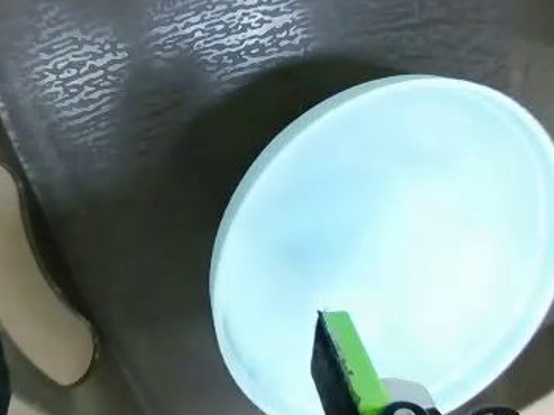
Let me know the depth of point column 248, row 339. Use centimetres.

15.7

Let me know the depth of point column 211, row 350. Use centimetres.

21.4

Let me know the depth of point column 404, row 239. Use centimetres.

17.2

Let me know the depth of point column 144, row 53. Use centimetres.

16.8

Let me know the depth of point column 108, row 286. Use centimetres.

19.3

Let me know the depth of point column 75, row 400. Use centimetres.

18.4

